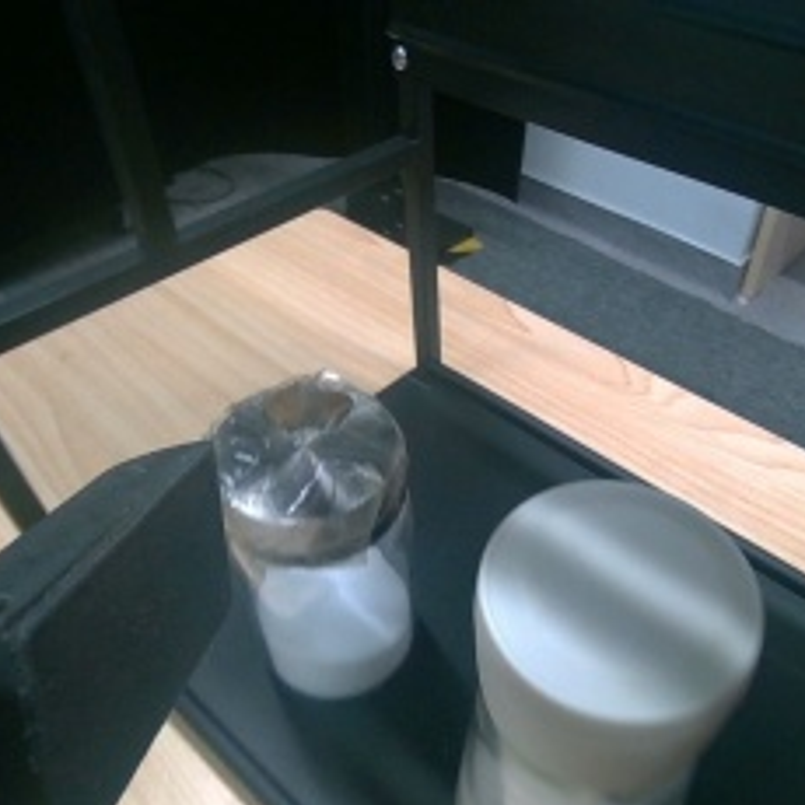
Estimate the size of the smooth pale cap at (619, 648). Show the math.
Real span ≈ 5.9 cm
Edges: (619, 481), (619, 792)
Span in the image = 792 - 481 = 311 px
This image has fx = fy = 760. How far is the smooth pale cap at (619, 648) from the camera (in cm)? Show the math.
Depth = focal length · real span / span in the image = 760 · 5.9 / 311 = 14.4 cm
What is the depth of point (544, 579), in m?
0.142
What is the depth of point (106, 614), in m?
0.068
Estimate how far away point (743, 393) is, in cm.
143.5
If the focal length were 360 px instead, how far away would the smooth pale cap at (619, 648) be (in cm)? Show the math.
Depth = focal length · real span / span in the image = 360 · 5.9 / 311 = 6.8 cm
